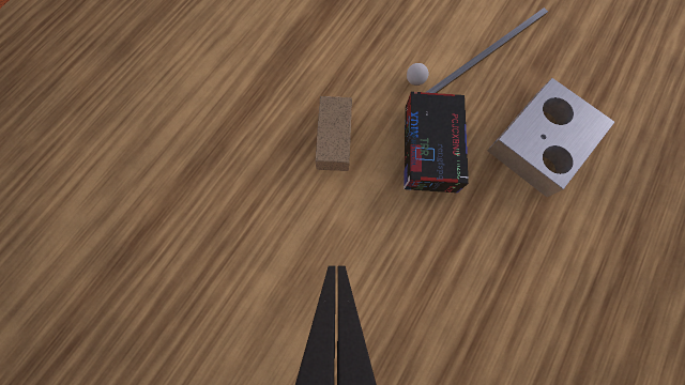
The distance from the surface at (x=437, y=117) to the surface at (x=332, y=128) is 12.1 centimeters.
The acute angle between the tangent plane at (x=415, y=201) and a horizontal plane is 0°.
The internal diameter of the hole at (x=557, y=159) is 3.5 centimeters.
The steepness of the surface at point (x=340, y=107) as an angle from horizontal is 0°.
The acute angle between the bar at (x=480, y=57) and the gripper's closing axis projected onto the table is 38°.
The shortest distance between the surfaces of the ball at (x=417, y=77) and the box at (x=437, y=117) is 2.7 centimeters.
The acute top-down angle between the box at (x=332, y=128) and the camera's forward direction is 2°.
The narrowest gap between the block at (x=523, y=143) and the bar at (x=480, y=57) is 7.9 centimeters.
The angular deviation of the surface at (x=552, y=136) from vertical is 90°.
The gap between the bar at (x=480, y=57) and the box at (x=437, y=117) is 1.4 centimeters.
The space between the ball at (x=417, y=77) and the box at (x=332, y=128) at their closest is 8.1 centimeters.
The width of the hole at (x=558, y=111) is 3.7 centimeters.
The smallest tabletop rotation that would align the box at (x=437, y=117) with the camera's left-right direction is 86°.
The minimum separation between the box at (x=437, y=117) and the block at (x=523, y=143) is 3.9 centimeters.
